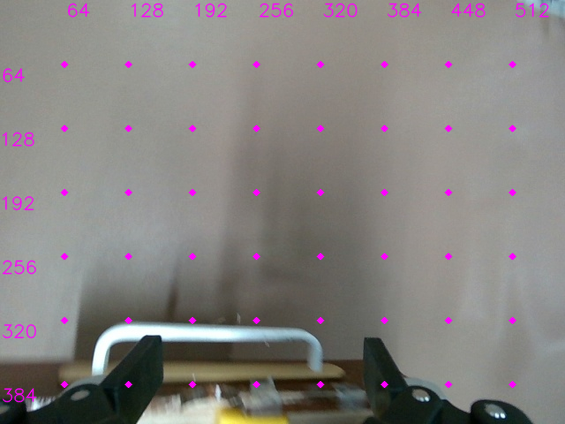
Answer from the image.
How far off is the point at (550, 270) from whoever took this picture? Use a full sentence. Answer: The camera's distance to the point at (550, 270) comes out to 52.3 centimetres.
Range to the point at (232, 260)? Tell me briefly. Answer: The camera depth at the point at (232, 260) is 41.1 centimetres.
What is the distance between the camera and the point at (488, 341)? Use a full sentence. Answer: The camera is separated from the point at (488, 341) by 49.0 centimetres.
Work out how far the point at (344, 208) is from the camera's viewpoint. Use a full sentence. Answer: The camera's distance to the point at (344, 208) comes out to 44.8 centimetres.
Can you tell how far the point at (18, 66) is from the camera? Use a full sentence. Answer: From the viewpoint of this photo, the point at (18, 66) is 36.6 centimetres away.
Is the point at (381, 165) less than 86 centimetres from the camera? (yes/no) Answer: Yes
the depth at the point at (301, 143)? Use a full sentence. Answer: Seen from the camera, the point at (301, 143) lies at a depth of 43.9 centimetres.
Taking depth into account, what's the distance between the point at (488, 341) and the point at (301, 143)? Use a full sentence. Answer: From the point at (488, 341) to the point at (301, 143) it is 39.0 centimetres.
